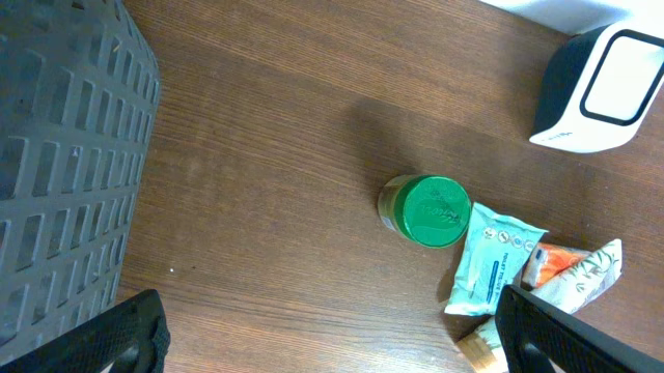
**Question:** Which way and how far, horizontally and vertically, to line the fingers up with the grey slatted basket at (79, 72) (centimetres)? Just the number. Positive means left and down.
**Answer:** (13.5, -4.9)

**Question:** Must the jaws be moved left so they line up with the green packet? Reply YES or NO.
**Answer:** NO

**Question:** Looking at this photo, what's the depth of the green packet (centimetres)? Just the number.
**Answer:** 37.6

